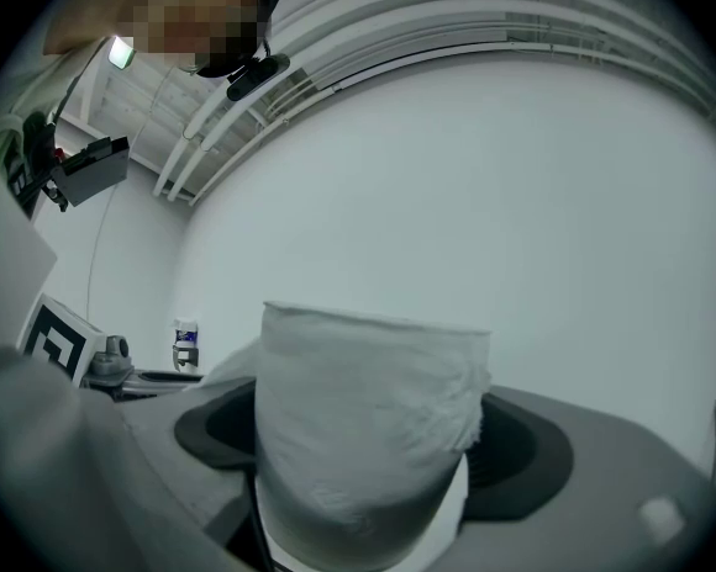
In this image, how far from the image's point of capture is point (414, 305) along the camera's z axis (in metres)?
0.389

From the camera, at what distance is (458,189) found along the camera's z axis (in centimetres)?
41.8

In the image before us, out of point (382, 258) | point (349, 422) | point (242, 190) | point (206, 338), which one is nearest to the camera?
point (349, 422)

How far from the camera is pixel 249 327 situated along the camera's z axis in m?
0.618

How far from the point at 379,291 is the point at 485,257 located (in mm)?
249

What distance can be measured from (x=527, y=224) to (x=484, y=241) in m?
0.115

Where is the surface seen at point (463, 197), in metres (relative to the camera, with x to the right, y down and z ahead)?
(0.264, -0.224, 0.405)

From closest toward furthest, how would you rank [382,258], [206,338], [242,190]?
1. [382,258]
2. [206,338]
3. [242,190]

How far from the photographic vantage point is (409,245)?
1.427 ft

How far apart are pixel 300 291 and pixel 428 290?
365 millimetres

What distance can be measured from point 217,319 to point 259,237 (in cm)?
43.6

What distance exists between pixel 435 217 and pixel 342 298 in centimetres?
31.1

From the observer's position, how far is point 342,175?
638 mm

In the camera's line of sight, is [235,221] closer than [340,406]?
No

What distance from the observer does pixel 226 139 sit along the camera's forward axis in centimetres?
150.5

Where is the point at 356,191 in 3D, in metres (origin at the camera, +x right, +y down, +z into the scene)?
(-0.007, -0.311, 0.576)

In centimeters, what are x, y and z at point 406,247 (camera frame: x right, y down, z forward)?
(11.8, -9.5, 43.8)

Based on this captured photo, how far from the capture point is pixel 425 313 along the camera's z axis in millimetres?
374

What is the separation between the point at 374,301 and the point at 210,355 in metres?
0.839

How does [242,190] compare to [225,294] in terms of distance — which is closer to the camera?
[225,294]

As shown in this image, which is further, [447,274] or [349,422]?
[447,274]

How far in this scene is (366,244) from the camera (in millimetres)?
493

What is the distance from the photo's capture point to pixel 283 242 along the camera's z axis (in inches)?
26.30
